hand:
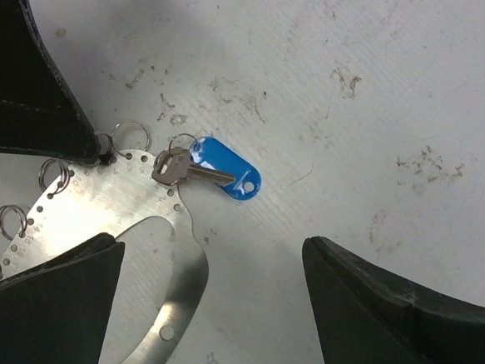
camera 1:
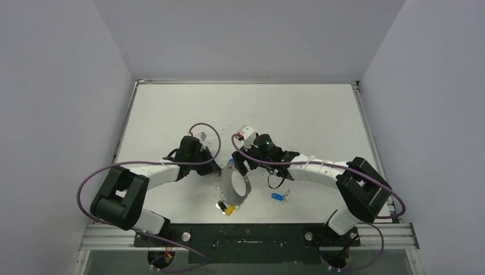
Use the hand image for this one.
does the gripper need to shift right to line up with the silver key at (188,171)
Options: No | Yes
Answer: No
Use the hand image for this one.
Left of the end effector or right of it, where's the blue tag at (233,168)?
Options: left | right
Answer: right
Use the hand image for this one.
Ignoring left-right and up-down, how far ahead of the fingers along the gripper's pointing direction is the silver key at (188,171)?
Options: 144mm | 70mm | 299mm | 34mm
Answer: 70mm
